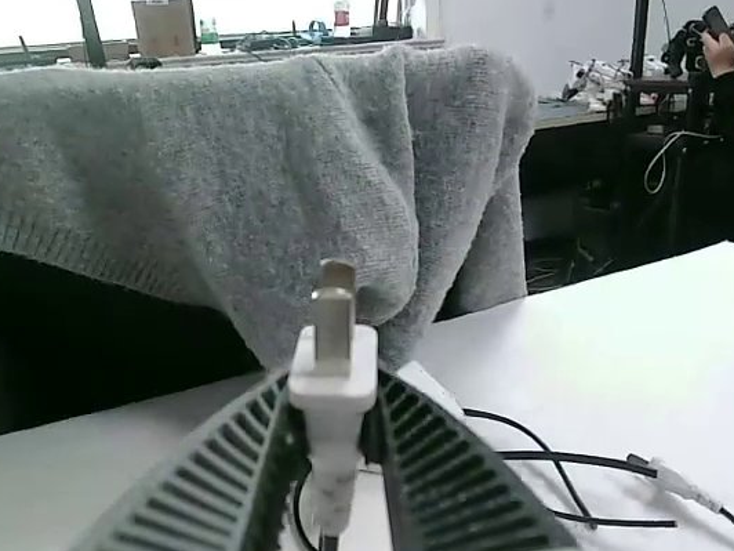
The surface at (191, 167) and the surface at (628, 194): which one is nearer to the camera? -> surface at (191, 167)
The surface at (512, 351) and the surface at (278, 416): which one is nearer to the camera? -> surface at (278, 416)
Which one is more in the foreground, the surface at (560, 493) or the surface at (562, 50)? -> surface at (560, 493)
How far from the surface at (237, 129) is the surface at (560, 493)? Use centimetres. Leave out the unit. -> 27.3
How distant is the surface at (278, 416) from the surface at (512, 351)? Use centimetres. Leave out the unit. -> 38.0
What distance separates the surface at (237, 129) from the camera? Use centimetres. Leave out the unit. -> 37.3
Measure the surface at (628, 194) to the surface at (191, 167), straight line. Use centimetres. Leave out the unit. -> 164.5
